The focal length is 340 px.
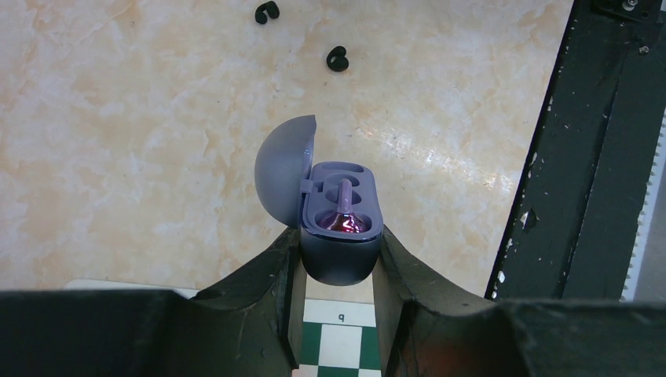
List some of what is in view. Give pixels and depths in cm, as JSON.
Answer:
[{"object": "pale marbled worktop", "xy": [118, 157], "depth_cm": 33.5}, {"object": "green-and-white checkered mat", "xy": [339, 342], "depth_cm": 31.1}, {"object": "hinged lid", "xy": [283, 169], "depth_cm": 10.6}, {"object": "charging case", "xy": [339, 265], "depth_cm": 10.7}]

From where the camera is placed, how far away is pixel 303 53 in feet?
1.180

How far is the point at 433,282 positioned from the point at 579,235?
0.327m

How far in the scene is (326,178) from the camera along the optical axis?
13.2 cm

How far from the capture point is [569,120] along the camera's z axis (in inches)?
13.96

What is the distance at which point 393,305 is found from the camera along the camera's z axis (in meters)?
0.071

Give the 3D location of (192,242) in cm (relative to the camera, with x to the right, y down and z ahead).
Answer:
(-13.9, 5.1, 32.4)

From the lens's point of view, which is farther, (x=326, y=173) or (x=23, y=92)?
(x=23, y=92)

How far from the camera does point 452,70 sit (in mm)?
362

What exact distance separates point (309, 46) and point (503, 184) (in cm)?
24.8

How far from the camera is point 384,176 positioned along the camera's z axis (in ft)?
1.116

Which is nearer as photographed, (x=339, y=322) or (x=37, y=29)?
(x=339, y=322)

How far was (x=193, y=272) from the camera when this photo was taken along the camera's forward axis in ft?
1.047

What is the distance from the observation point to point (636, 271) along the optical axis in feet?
1.067

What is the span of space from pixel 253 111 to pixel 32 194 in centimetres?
22.8

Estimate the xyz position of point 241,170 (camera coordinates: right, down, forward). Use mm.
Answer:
(-96, -18, 337)

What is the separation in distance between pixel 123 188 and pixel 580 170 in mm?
460

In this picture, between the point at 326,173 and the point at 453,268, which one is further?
the point at 453,268
